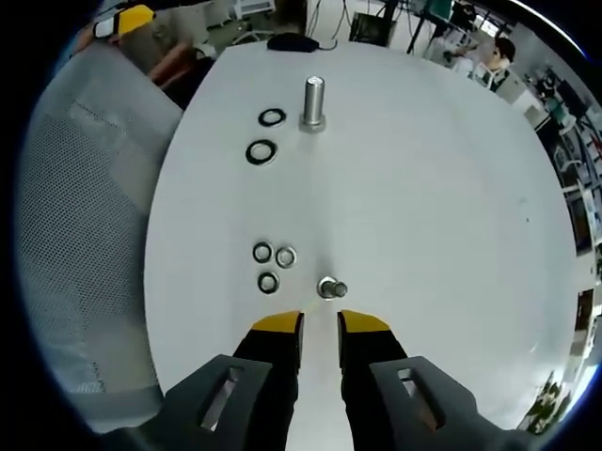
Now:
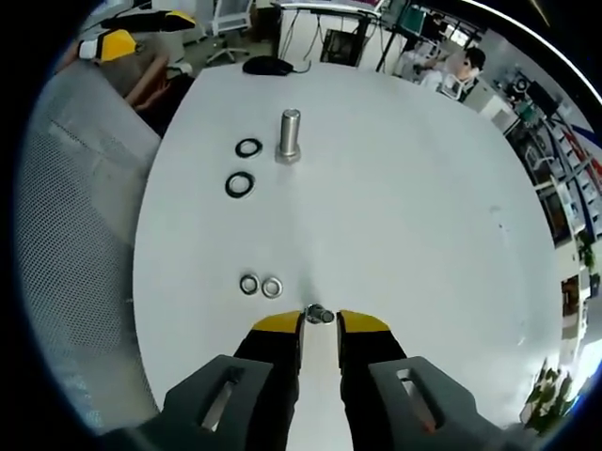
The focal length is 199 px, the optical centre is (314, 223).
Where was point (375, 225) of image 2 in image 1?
[400, 201]
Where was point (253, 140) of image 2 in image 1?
[277, 110]
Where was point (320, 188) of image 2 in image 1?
[344, 159]
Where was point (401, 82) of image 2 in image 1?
[431, 64]
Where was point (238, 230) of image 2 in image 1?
[256, 197]
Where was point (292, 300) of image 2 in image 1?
[306, 271]
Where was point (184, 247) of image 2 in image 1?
[200, 213]
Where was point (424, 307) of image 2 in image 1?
[443, 295]
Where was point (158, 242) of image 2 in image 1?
[174, 209]
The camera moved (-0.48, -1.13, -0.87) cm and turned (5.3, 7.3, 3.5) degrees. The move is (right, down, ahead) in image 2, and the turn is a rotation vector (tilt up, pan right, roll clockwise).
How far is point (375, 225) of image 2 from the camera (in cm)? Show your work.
Match in image 1: (400, 201)
Lens distortion: small
Corrected for the turn = (400, 201) rotated by (-5.3, -7.3, -3.5) degrees = (370, 216)
Disparity in y = 216 - 225 = -9 px, too small to triangulate
Estimated depth ≈ 21.6 cm
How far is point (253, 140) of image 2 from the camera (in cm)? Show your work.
Match in image 1: (277, 110)
Lens distortion: too large to triangulate
Estimated depth ≈ 23.5 cm
